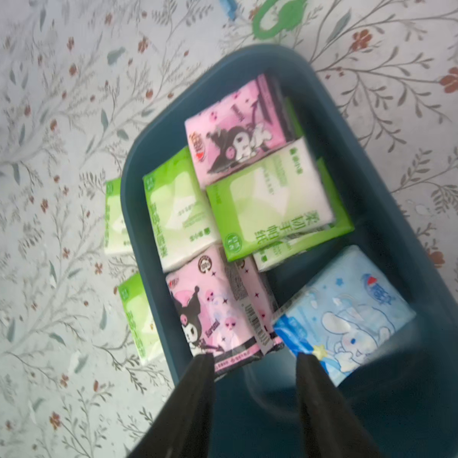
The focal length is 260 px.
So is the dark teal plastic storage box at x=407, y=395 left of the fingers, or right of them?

Right.

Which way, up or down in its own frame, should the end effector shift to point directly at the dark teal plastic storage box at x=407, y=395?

Down.

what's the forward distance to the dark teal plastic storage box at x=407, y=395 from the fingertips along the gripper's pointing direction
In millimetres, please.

Roughly 37 mm.

